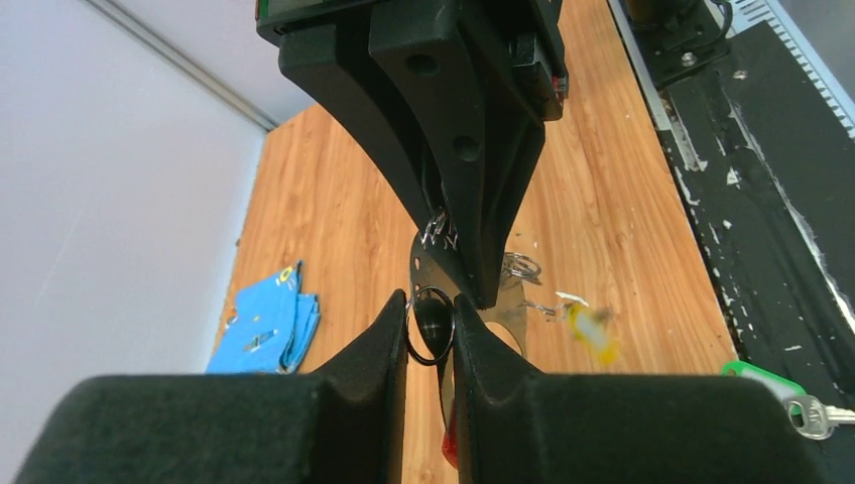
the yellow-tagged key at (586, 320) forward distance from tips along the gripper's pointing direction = 11.9 centimeters
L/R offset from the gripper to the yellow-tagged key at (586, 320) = right by 13.3 centimeters
